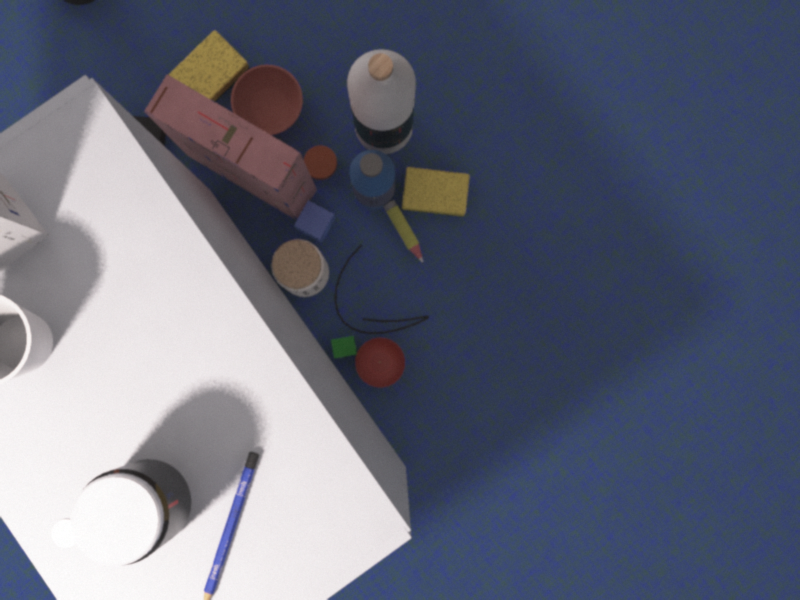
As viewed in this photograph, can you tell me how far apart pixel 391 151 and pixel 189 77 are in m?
0.319

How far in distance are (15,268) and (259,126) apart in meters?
0.666

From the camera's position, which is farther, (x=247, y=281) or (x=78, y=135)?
(x=247, y=281)

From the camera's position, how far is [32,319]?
88.2 cm

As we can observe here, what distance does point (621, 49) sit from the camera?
1578 millimetres

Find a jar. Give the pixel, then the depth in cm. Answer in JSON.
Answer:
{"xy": [130, 512], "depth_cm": 82.0}

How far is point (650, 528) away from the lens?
5.023 ft

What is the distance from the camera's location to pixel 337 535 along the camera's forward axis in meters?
0.934

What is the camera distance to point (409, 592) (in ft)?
5.001

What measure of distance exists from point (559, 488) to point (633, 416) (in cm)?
15.3

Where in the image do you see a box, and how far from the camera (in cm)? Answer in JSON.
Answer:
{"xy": [232, 147], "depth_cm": 129.2}

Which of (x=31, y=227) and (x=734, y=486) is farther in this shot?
(x=734, y=486)

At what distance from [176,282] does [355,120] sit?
0.567 meters

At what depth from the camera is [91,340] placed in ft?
3.100

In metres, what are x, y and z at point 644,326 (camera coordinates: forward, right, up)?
(1.551, 0.365, -0.040)

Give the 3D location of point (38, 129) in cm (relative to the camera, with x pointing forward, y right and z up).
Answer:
(95.7, -33.3, 15.7)

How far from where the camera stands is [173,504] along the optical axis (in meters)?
0.859

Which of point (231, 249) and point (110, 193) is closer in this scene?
point (110, 193)

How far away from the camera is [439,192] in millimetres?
1536
